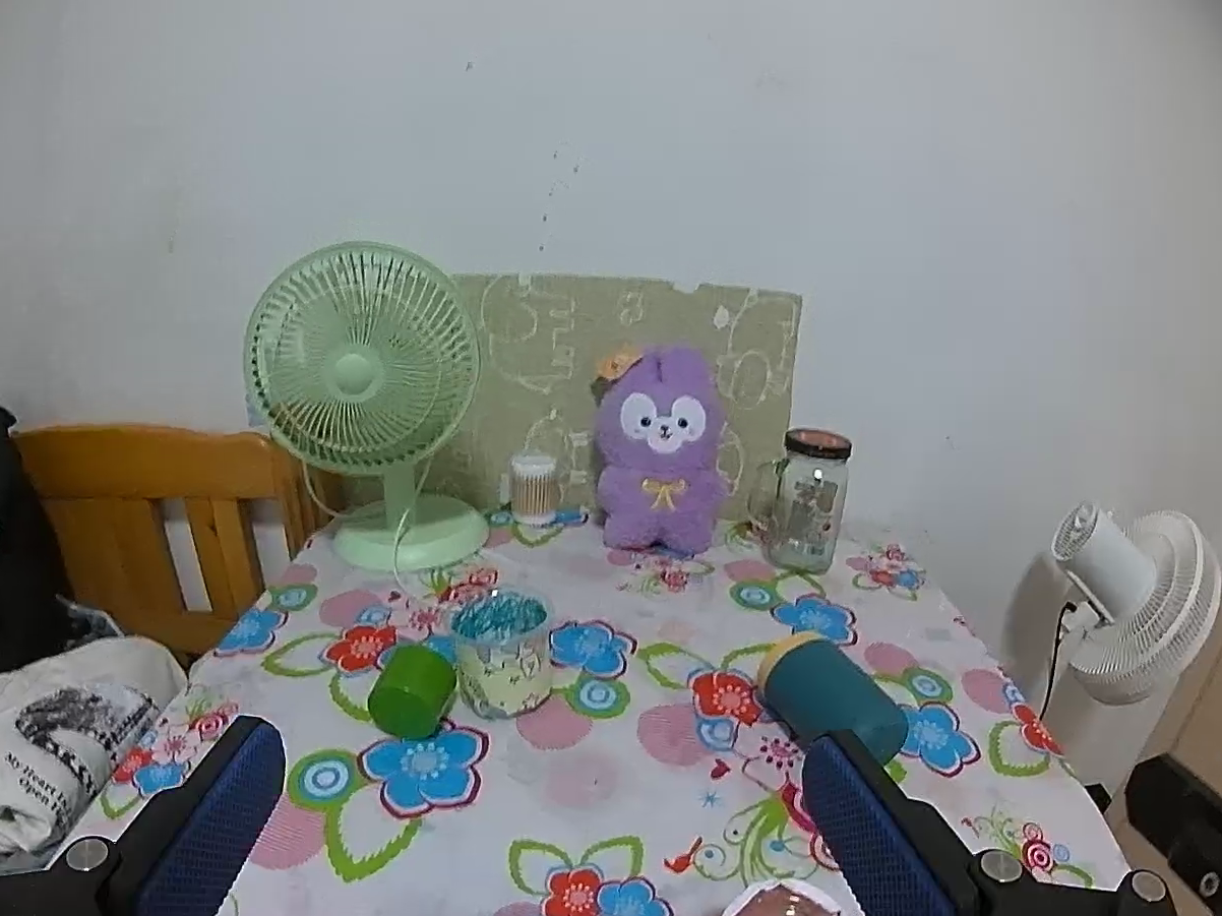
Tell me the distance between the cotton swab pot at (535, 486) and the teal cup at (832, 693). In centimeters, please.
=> 43 cm
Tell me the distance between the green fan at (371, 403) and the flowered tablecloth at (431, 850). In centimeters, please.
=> 36 cm
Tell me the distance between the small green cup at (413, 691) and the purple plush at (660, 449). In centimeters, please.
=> 37 cm
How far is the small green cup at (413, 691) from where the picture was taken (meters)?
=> 0.39 m
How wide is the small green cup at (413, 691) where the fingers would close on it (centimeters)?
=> 5 cm
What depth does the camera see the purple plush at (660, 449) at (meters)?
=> 0.64 m
